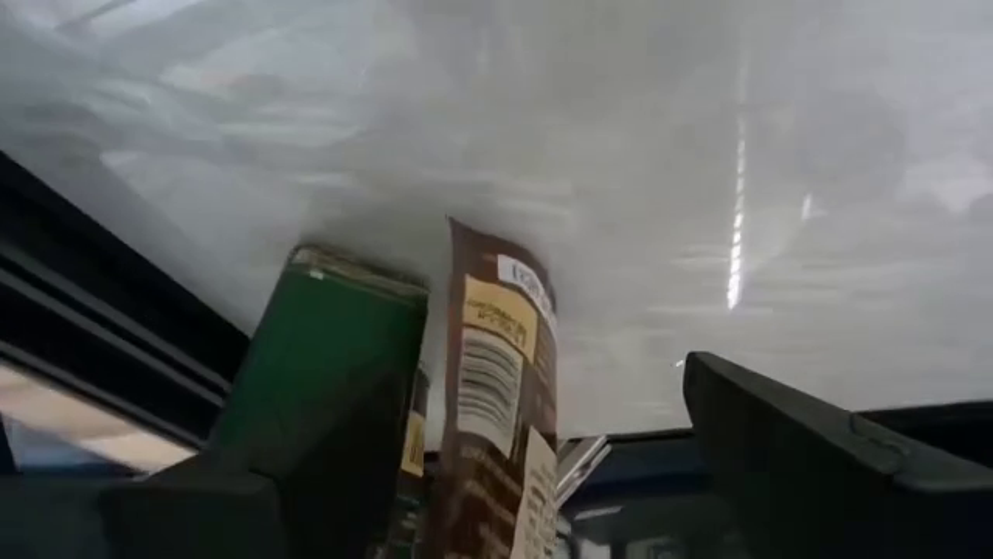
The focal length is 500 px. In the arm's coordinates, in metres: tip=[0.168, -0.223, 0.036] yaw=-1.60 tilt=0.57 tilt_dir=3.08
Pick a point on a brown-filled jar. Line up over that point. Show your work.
Brown-filled jar: at (497, 406)
Spot straight below the gripper: (541, 210)
Offset right in the picture: about -0.011 m
Offset up in the picture: about 0.000 m
Picture right, in the arm's axes = (cos(yaw), sin(yaw)) = (cos(-1.60), sin(-1.60)) = (-0.029, -1.000)
Picture up, in the arm's axes = (-sin(yaw), cos(yaw)) = (1.000, -0.029)
Move = offset right * picture right + offset up * picture up = -0.011 * (-0.029, -1.000) + 0.000 * (1.000, -0.029) = (0.000, 0.011) m
Target = tip + move = (0.168, -0.223) + (0.000, 0.011) = (0.168, -0.212) m
Length of the move = sqrt(0.000^2 + 0.011^2) = 0.011 m
Already lined up (within 0.02 m)? 0.011 < 0.02, so yes
